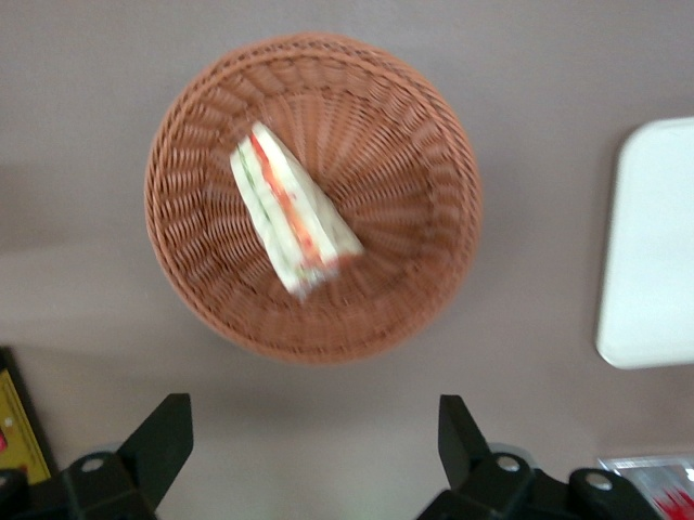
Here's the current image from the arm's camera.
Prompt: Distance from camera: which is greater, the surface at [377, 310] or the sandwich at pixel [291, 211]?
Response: surface at [377, 310]

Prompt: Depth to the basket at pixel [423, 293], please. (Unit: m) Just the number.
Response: 0.408

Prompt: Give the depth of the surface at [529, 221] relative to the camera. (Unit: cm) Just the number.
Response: 42.6

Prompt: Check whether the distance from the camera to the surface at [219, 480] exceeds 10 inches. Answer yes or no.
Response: yes

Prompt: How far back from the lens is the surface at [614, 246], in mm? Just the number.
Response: 434

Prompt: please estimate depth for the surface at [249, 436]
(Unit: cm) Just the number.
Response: 52.0

